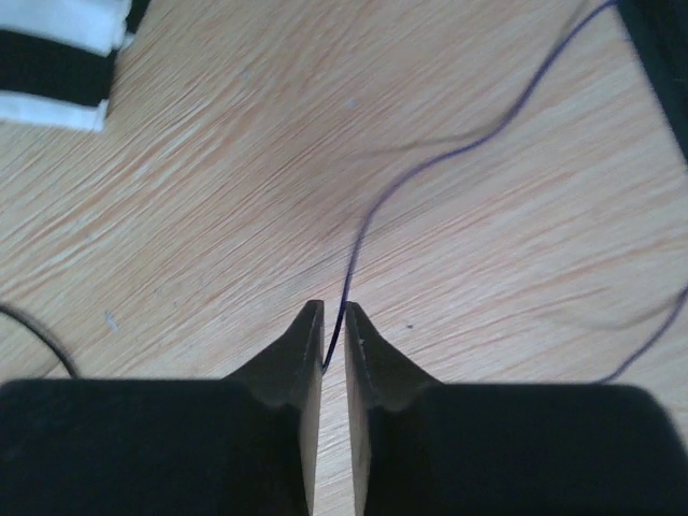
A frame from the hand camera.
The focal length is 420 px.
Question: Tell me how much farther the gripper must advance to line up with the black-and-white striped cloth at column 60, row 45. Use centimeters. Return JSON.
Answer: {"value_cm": 5.6}

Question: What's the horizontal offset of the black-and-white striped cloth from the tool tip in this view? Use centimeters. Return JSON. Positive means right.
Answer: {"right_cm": -8.5}

